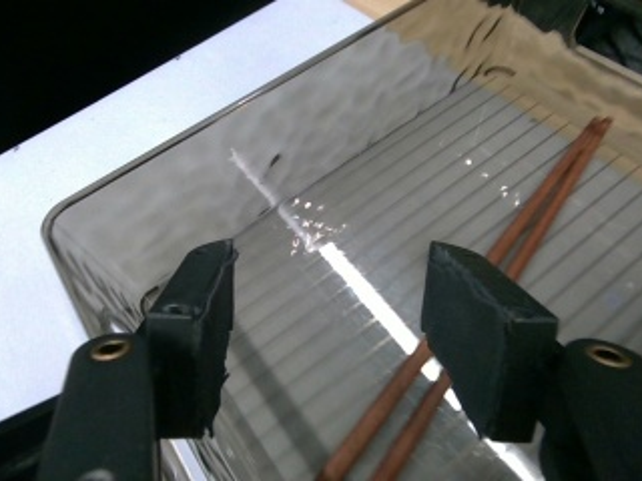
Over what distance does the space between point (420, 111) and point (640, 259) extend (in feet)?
0.430

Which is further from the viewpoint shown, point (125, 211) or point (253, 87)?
point (253, 87)

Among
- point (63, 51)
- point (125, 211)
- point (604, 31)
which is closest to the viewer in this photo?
point (125, 211)

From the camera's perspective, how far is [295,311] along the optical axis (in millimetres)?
203

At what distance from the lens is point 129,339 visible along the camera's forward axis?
0.069 metres

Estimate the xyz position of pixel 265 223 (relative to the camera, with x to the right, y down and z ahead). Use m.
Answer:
(-0.029, -0.009, 0.228)

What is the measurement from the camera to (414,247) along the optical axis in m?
0.216

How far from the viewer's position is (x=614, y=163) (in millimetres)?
234

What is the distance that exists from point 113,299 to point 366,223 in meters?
0.124

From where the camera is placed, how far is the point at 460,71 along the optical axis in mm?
260

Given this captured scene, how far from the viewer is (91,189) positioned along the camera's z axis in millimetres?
152

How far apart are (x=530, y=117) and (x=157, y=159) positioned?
0.205 meters

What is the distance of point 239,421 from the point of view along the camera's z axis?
0.593ft

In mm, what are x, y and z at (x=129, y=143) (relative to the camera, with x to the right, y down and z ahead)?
(-121, -62, 266)

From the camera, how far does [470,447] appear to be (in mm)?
170

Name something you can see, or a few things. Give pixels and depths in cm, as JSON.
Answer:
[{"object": "brown chopsticks", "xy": [506, 249], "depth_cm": 21.0}]

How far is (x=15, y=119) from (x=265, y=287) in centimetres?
24.5

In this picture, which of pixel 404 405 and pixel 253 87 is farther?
pixel 253 87
